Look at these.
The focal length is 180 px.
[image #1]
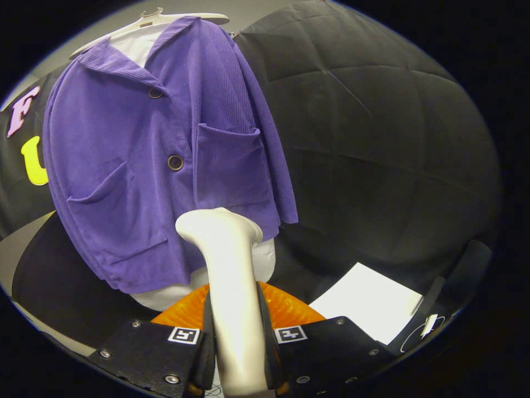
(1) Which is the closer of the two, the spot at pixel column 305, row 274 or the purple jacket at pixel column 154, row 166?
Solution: The purple jacket at pixel column 154, row 166.
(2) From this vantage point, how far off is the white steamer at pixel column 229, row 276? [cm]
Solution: 11.5 cm.
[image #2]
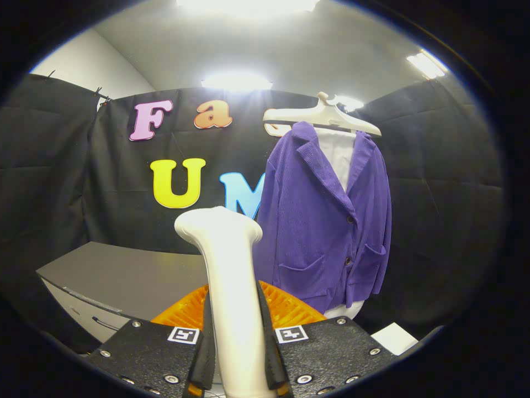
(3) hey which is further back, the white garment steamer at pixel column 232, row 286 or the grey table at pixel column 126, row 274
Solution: The grey table.
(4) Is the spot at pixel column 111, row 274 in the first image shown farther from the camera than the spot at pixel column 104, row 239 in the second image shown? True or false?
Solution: False.
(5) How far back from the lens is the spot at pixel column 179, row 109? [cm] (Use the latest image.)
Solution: 90.7 cm.
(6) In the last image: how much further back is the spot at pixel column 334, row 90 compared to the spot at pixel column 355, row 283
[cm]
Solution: 202.4 cm.
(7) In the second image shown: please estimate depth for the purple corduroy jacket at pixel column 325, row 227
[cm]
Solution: 42.1 cm.
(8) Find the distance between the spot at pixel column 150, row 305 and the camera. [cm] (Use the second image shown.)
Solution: 22.3 cm.
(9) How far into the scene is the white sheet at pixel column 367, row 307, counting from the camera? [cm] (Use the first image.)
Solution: 38.8 cm.
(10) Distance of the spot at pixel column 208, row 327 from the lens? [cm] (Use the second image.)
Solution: 6.7 cm.
